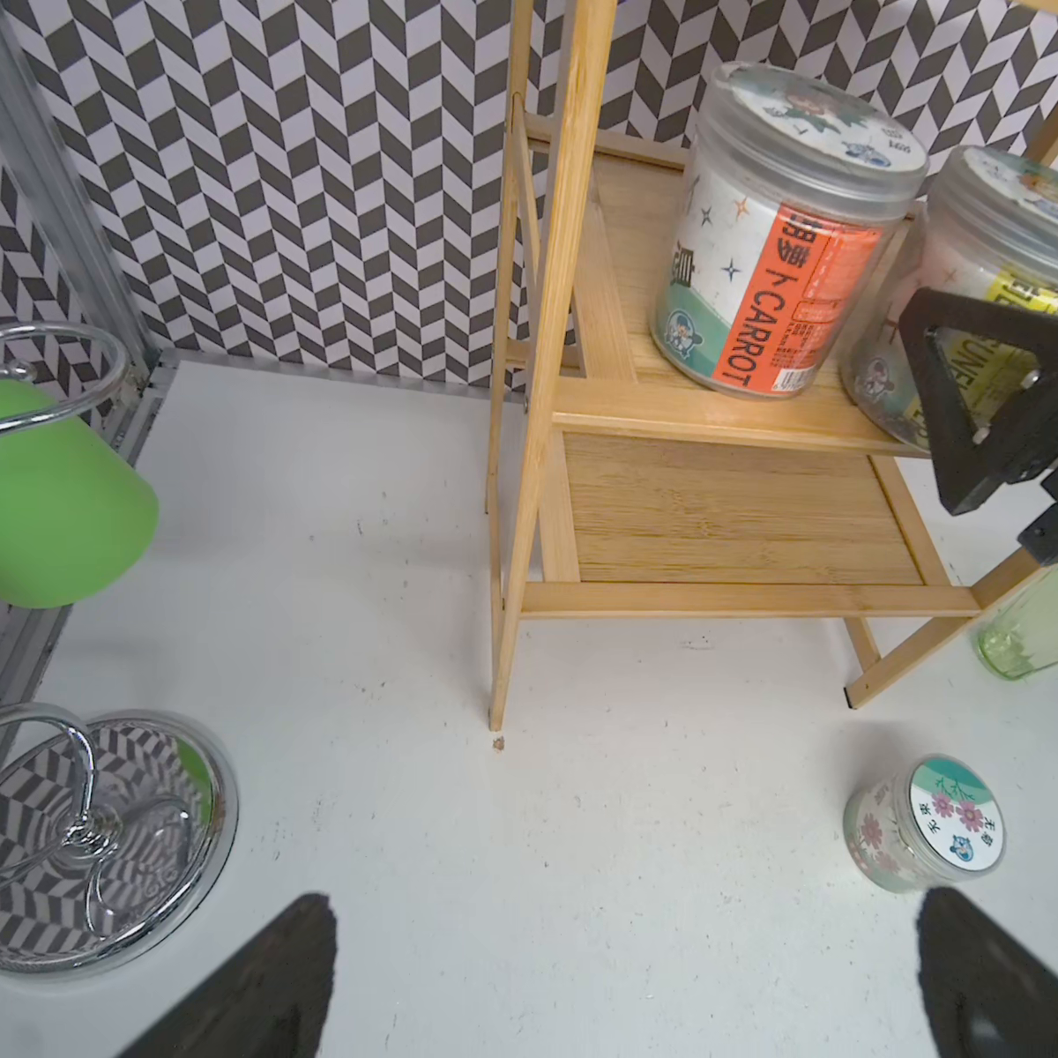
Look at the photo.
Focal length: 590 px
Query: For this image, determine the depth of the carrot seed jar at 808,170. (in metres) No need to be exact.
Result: 0.19
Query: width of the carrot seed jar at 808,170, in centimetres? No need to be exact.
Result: 7
